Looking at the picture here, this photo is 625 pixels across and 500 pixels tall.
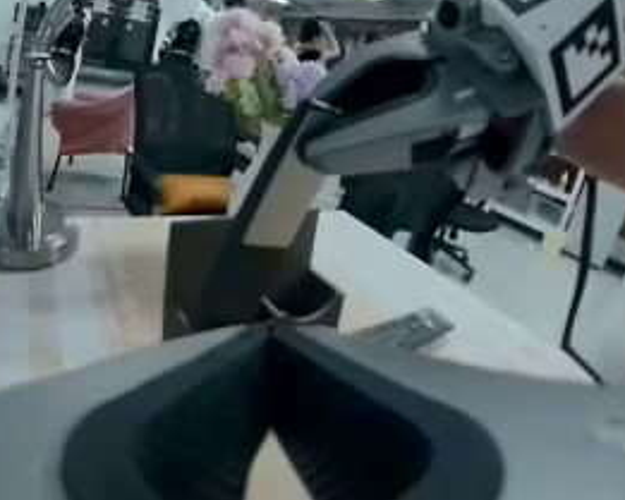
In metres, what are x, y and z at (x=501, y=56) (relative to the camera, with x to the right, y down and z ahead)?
(0.103, -0.095, 0.163)

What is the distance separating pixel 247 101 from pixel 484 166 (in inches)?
14.03

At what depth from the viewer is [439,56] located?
195mm

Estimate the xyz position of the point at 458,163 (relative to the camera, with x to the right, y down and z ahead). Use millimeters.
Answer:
(99, -54, 233)

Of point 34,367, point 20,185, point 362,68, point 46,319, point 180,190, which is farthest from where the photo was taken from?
point 180,190

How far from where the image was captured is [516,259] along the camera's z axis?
3305 mm

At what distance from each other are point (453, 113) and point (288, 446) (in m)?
0.163

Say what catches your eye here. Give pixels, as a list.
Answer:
- dark box-shaped holder (204, 278)

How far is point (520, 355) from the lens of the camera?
513 mm

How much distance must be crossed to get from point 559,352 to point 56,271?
71.5 cm

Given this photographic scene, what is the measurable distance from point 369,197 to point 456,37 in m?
1.014

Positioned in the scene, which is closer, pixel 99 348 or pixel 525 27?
pixel 525 27

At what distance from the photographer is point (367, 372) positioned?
90 mm

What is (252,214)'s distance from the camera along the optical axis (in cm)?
21.8

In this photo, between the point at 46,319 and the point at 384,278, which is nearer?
the point at 46,319

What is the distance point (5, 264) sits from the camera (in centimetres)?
34.6

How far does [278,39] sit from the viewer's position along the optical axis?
1.431ft

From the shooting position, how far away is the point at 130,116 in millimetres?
1972
